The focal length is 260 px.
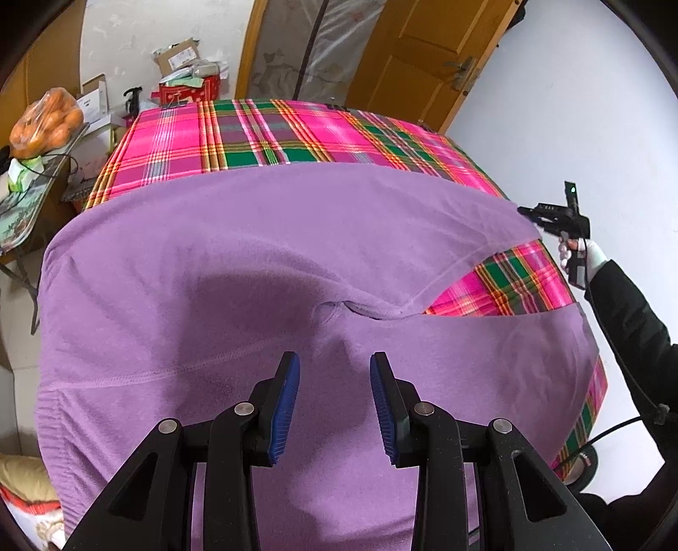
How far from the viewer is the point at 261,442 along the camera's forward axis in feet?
0.210

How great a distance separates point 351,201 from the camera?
0.269m

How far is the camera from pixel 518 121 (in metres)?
0.746

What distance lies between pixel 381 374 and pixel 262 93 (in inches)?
76.59

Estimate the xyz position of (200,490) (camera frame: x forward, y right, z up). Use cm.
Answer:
(9.9, -7.6, -11.1)

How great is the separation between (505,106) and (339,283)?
125.8 centimetres

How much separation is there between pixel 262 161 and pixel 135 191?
0.154 meters

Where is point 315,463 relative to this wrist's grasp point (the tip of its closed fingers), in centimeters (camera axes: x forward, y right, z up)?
(0.4, -1.3, -7.0)

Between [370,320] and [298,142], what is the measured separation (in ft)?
0.920

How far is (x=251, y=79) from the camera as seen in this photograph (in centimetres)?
121.9

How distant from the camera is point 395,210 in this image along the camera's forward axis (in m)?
0.287

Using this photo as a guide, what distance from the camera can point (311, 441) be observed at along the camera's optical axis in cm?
14.1

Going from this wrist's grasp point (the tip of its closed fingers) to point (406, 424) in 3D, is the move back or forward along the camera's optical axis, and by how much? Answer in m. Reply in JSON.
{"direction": "back", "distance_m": 0.059}

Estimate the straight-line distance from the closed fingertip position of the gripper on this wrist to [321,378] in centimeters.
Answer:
4.1

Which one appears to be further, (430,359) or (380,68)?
(380,68)

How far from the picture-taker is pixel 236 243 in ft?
0.640

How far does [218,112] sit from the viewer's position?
33.4cm

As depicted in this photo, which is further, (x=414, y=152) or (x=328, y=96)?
(x=328, y=96)

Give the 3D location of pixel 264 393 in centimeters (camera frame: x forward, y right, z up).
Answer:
(8.6, -2.6, -3.7)

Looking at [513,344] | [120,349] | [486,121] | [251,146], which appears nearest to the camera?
[120,349]

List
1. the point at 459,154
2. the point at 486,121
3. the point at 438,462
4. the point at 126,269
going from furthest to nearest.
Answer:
the point at 486,121
the point at 459,154
the point at 126,269
the point at 438,462

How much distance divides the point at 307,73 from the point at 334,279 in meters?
1.894

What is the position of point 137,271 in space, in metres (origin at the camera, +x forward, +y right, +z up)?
(0.154, -0.151, 0.015)

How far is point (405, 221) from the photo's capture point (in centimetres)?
28.3

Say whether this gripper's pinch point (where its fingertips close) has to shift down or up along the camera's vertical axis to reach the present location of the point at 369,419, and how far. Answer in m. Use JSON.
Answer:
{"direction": "down", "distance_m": 0.051}

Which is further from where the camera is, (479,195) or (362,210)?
(479,195)

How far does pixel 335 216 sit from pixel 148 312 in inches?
7.36
